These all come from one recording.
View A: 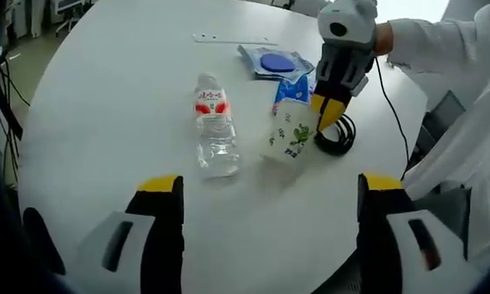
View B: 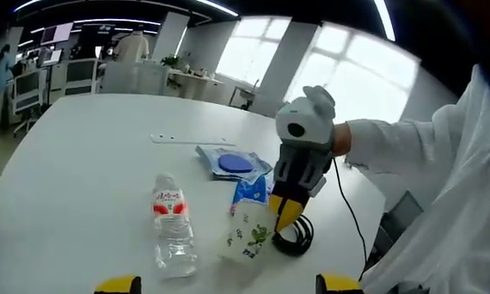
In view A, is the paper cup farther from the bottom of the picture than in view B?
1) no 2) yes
2) yes
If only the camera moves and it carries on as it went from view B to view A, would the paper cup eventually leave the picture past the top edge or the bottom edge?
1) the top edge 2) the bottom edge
1) the top edge
